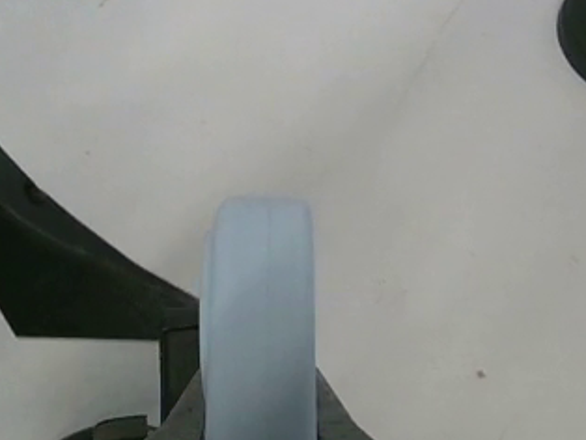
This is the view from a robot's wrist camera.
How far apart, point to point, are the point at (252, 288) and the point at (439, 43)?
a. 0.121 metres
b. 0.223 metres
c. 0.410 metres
c. 0.410 metres
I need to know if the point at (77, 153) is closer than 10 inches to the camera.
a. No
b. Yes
a. No
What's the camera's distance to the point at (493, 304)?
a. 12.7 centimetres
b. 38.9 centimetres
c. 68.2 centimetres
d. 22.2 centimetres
b. 38.9 centimetres
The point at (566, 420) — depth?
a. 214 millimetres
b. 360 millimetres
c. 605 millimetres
b. 360 millimetres
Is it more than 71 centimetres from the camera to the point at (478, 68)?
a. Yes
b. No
b. No
